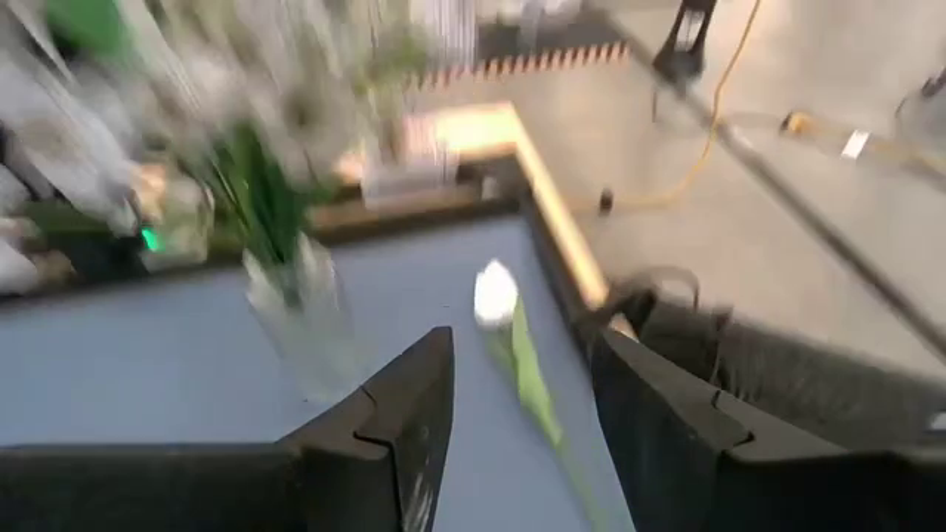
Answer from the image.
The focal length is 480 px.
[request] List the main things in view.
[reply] Gripper jaws, flowers, clear vase, table, cables, floor
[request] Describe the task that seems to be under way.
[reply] The gripper seems to be arranging flowers, perhaps picking up a single stem to put in a vase.
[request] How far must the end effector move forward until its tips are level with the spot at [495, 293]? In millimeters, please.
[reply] 246 mm
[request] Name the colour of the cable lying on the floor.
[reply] The cable on the floor is yellow.
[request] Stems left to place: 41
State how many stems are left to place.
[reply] There are 41 stems left to place.
